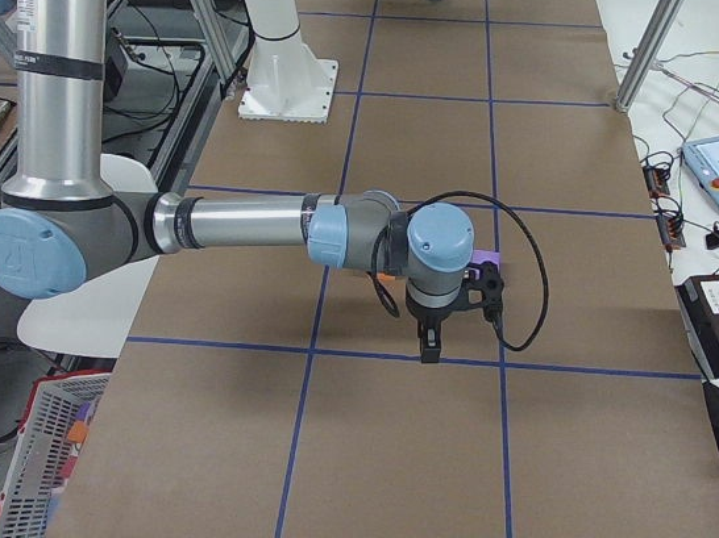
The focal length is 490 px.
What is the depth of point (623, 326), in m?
1.052
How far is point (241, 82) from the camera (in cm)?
145.8
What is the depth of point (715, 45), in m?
1.801
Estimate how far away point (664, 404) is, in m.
0.959
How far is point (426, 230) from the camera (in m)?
0.546
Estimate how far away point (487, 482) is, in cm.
88.4
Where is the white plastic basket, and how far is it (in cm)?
(42, 447), 156.6 cm
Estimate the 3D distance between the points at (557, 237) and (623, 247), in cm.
15.5
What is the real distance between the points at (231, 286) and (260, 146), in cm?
42.9
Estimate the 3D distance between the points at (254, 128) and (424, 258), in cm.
100.9
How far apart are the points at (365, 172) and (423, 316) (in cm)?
68.2
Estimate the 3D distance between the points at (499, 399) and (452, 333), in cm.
16.2
